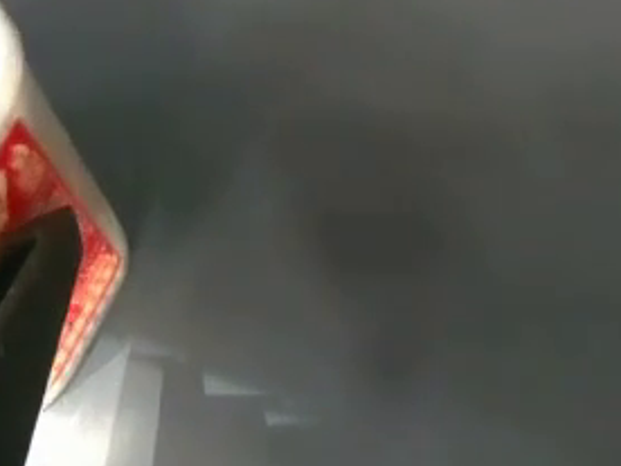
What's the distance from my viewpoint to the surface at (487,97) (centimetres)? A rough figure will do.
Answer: 20 cm
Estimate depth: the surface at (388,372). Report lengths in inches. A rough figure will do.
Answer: 7 in
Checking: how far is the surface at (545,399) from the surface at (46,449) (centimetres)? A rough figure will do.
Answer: 11 cm
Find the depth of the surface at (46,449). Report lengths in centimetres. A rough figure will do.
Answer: 16 cm
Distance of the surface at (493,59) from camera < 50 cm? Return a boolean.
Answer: true
